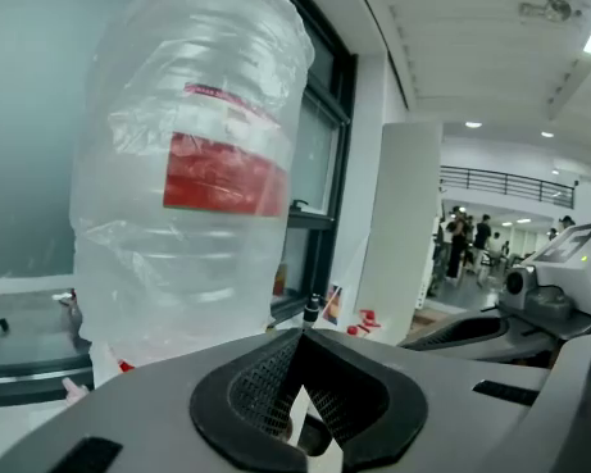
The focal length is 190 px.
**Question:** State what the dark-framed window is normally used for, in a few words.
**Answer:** Letting in light and air

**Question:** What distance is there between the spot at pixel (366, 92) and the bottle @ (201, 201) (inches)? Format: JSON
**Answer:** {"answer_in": 67.4}

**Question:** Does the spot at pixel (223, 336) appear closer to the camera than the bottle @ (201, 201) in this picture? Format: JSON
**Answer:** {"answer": false}

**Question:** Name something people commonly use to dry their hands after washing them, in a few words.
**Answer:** A towel

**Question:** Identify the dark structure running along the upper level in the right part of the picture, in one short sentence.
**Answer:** It is a metal railing.

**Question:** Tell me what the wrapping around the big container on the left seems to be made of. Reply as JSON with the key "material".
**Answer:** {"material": "clear plastic"}

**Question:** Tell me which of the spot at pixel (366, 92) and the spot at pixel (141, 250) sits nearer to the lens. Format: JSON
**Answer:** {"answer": "spot at pixel (141, 250)"}

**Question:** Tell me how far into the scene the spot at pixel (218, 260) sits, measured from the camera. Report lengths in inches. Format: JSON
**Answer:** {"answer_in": 6.4}

